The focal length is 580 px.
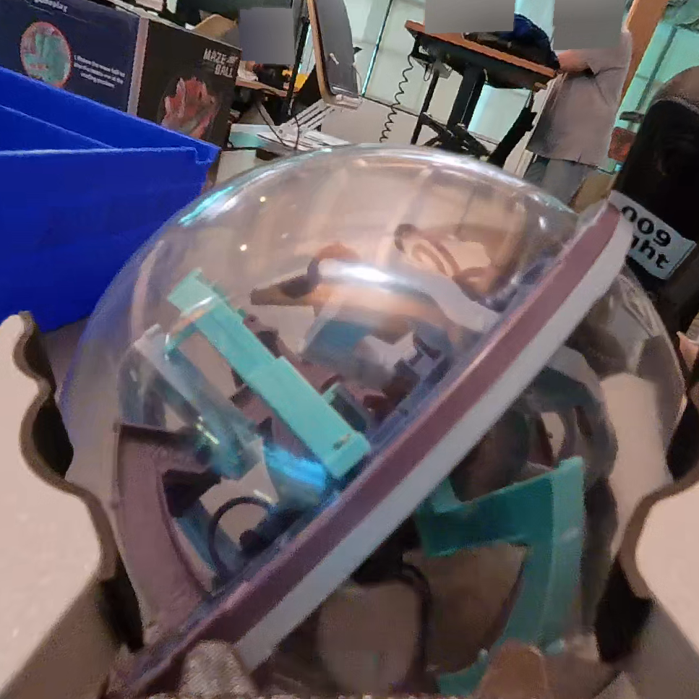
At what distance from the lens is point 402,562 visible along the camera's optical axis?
107mm

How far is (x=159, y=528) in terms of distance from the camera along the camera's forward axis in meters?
0.10

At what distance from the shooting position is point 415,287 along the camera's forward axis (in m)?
0.12

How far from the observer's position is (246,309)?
0.12 metres

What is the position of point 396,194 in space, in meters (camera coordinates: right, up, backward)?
(0.011, 0.034, -0.129)

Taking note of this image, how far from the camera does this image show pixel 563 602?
0.348ft

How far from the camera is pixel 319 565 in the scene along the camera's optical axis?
83mm

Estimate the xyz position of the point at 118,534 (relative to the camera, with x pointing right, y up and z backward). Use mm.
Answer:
(-42, -34, -108)

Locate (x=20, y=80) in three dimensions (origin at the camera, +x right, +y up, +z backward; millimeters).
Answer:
(-230, 189, -418)

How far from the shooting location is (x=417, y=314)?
111 millimetres

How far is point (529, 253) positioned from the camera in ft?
0.39

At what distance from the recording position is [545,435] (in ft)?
0.36
